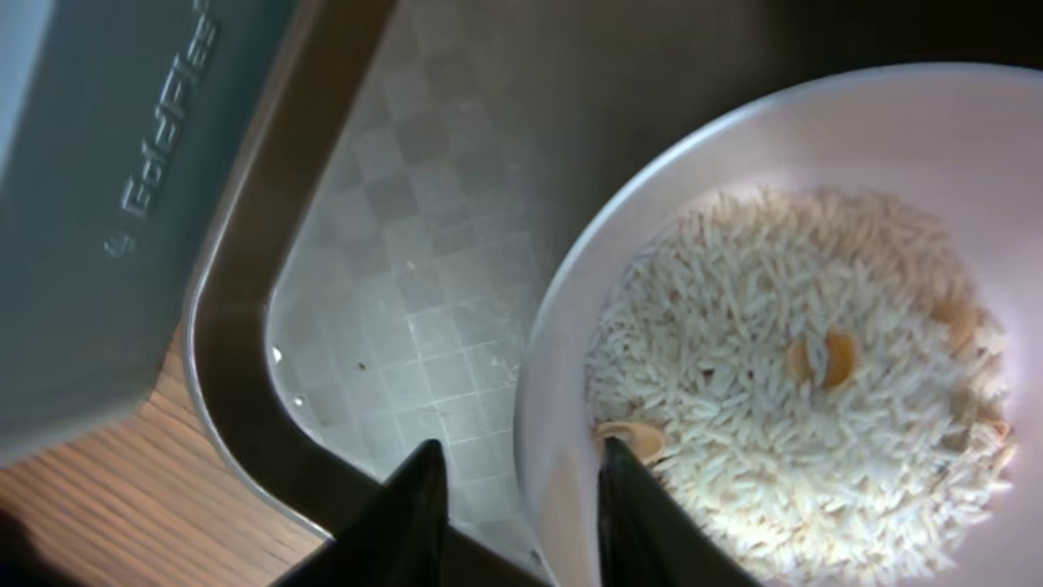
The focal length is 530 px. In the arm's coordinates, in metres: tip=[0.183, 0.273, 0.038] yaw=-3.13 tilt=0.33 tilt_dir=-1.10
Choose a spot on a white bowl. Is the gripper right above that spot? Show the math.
White bowl: pixel (563, 406)
Where the gripper would land: (523, 462)
Offset right in the picture ~ 0.007 m
Offset up in the picture ~ 0.007 m
Picture right, in the arm's axes = (cos(yaw), sin(yaw)) = (cos(-3.13), sin(-3.13)) = (-1.000, -0.012)
Picture up, in the arm's axes = (-sin(yaw), cos(yaw)) = (0.012, -1.000)
Move = offset right * picture right + offset up * picture up = 0.007 * (-1.000, -0.012) + 0.007 * (0.012, -1.000) = (-0.007, -0.007) m
New position = tip + move = (0.183, 0.273) + (-0.007, -0.007) = (0.176, 0.266) m
Distance to move = sqrt((-0.007)**2 + (-0.007)**2) = 0.010 m
Lined up (within 0.02 m)? 0.010 < 0.02, so yes
